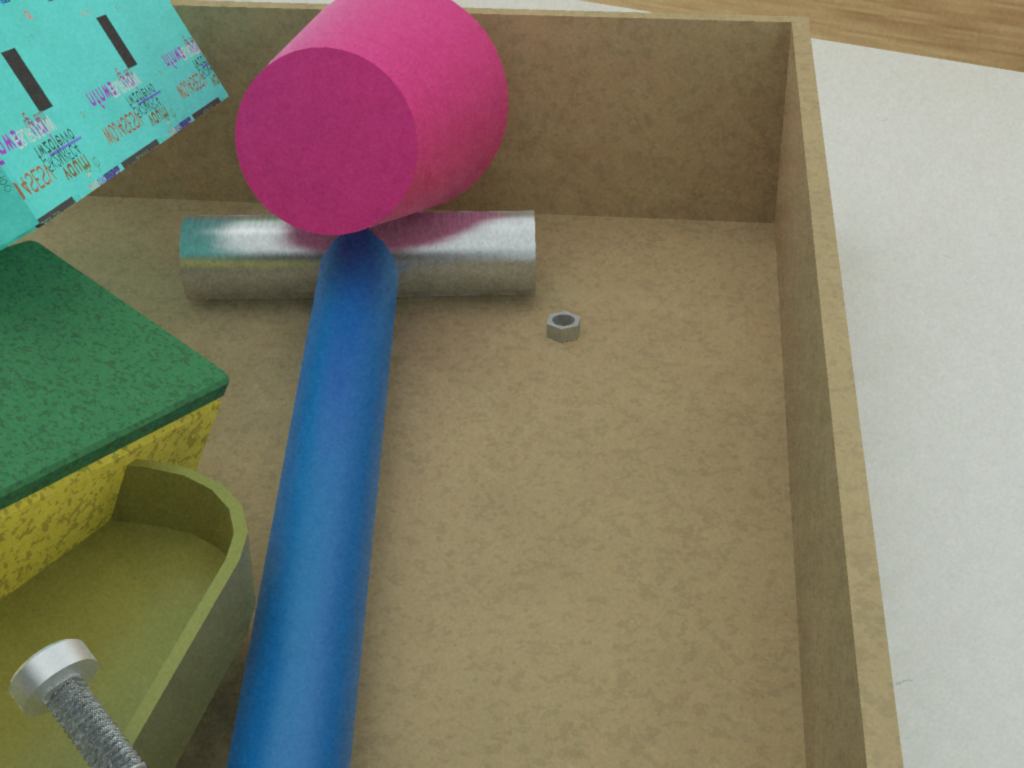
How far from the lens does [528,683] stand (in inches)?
14.30

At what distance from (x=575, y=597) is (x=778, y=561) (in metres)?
0.05

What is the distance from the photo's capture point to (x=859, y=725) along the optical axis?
255 mm

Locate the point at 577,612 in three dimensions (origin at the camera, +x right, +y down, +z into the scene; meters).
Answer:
(0.016, 0.055, 0.384)

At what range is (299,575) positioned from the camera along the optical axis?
35.7 centimetres

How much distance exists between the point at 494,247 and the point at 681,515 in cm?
12.2

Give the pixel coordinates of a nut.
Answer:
[563,327]

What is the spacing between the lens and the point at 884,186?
0.58 m

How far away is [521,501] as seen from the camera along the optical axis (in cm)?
42.1

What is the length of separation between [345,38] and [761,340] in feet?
0.50

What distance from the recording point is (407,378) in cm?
47.3

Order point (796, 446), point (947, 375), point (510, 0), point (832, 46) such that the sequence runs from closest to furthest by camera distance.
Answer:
point (796, 446) → point (947, 375) → point (832, 46) → point (510, 0)

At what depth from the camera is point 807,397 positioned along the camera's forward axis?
38.4cm

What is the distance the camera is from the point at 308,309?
50.8 cm

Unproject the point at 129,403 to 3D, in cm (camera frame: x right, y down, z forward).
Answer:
(-8.7, 0.4, 36.7)

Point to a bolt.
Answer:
[72,702]

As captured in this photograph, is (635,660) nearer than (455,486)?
Yes

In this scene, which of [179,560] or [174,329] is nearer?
[179,560]

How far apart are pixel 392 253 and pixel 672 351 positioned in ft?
0.30
